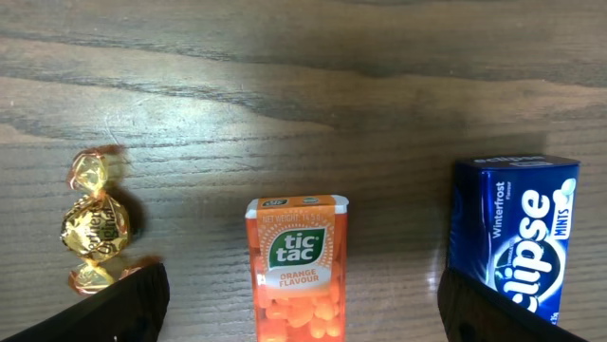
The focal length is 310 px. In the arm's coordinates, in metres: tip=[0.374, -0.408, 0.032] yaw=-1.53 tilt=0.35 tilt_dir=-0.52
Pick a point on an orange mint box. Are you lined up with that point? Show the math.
Orange mint box: at (298, 275)
Spot straight below the gripper: (291, 260)
Error right in the picture ≈ 0.003 m
Error up in the picture ≈ -0.005 m
Picture right, in the arm's axes = (cos(yaw), sin(yaw)) = (cos(-1.53), sin(-1.53)) = (0.041, -0.999)
Picture up, in the arm's axes = (-sin(yaw), cos(yaw)) = (0.999, 0.041)
Move = error right × picture right + error up × picture up = 0.003 × (0.041, -0.999) + (-0.005) × (0.999, 0.041) = (-0.005, -0.003) m
New position = tip + move = (0.374, -0.408) + (-0.005, -0.003) = (0.369, -0.411) m
Distance to move = √((-0.005)² + (-0.003)²) = 0.006 m
Lined up (within 0.02 m)? 0.006 < 0.02, so yes
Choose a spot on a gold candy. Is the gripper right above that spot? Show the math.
Gold candy: at (95, 228)
Spot straight below the gripper: (291, 260)
Error right in the picture ≈ -0.074 m
Error up in the picture ≈ 0.011 m
Picture right, in the arm's axes = (cos(yaw), sin(yaw)) = (cos(-1.53), sin(-1.53)) = (0.041, -0.999)
Picture up, in the arm's axes = (-sin(yaw), cos(yaw)) = (0.999, 0.041)
Move = error right × picture right + error up × picture up = -0.074 × (0.041, -0.999) + 0.011 × (0.999, 0.041) = (0.008, 0.074) m
New position = tip + move = (0.374, -0.408) + (0.008, 0.074) = (0.382, -0.334) m
Distance to move = √(0.008² + 0.074²) = 0.074 m
Lined up (within 0.02 m)? 0.074 ≥ 0.02, so no
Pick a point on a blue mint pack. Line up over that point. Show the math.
Blue mint pack: at (518, 233)
Spot straight below the gripper: (291, 260)
Error right in the picture ≈ 0.084 m
Error up in the picture ≈ 0.011 m
Picture right, in the arm's axes = (cos(yaw), sin(yaw)) = (cos(-1.53), sin(-1.53)) = (0.041, -0.999)
Picture up, in the arm's axes = (-sin(yaw), cos(yaw)) = (0.999, 0.041)
Move = error right × picture right + error up × picture up = 0.084 × (0.041, -0.999) + 0.011 × (0.999, 0.041) = (0.014, -0.083) m
New position = tip + move = (0.374, -0.408) + (0.014, -0.083) = (0.388, -0.491) m
Distance to move = √(0.014² + (-0.083)²) = 0.084 m
Lined up to begin with (within 0.02 m)? 0.084 ≥ 0.02, so no
